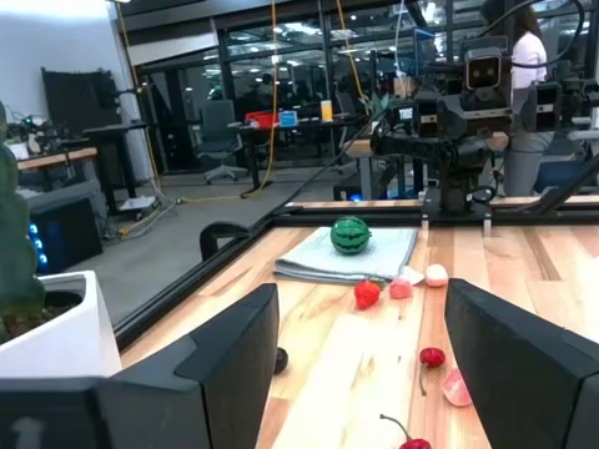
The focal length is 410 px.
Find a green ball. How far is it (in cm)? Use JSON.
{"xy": [350, 235], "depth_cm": 61.9}
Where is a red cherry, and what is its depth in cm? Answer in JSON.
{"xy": [366, 288], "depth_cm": 50.0}
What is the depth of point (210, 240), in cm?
75.0
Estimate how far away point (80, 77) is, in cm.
370.4
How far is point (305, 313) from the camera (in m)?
0.497
